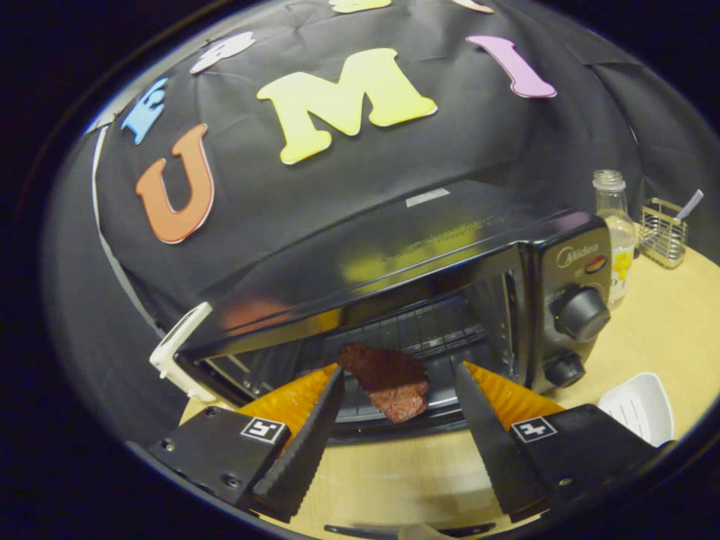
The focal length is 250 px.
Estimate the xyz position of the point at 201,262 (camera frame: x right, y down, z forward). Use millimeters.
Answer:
(-440, -26, 557)

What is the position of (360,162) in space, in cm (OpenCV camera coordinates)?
(-0.6, -25.3, 45.5)

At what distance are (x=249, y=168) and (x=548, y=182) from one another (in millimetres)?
698

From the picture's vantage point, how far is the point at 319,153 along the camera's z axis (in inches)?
17.99

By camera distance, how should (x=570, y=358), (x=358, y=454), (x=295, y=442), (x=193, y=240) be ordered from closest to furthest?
(x=295, y=442)
(x=570, y=358)
(x=358, y=454)
(x=193, y=240)

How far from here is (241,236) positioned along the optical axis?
0.529m

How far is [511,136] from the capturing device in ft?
1.247

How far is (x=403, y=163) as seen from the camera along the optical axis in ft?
1.462

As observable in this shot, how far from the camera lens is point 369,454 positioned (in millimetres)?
185

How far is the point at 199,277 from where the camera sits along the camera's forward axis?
1.891 feet

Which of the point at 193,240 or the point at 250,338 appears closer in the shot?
the point at 250,338

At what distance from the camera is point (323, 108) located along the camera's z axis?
41.8 cm

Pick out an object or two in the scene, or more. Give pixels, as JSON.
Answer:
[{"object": "small wire holder", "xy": [663, 232]}, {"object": "clear bottle", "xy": [615, 224]}, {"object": "wire rack", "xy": [433, 330]}, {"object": "food", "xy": [385, 378]}, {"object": "open electric oven", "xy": [403, 278]}, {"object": "wooden table", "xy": [688, 330]}]

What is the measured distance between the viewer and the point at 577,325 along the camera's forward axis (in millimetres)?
89

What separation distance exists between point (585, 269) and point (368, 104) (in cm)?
53.0

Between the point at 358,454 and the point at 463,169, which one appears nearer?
the point at 358,454

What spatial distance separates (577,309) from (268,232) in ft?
1.837

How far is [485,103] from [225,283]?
81.8cm
